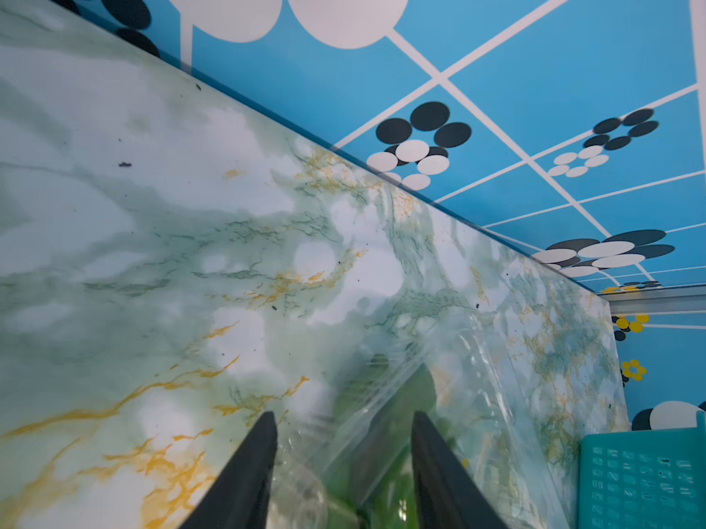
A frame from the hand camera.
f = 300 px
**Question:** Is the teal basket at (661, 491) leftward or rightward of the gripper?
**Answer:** Right.

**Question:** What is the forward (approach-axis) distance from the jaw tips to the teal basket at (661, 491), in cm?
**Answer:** The teal basket at (661, 491) is 9.3 cm ahead.

